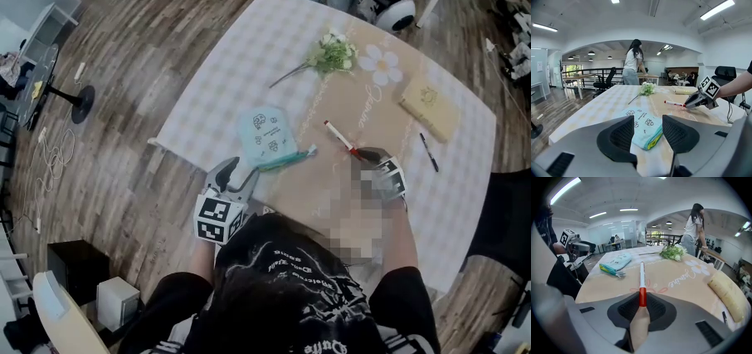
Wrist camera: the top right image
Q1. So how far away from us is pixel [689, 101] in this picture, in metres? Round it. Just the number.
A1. 0.30

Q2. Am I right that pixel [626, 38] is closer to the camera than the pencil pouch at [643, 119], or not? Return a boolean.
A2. false

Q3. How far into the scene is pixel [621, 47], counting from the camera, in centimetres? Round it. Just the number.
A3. 421

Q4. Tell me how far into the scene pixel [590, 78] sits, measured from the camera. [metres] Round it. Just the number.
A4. 2.84

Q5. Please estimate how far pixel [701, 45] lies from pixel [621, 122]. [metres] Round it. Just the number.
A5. 4.42

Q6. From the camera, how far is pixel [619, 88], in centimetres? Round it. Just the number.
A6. 68

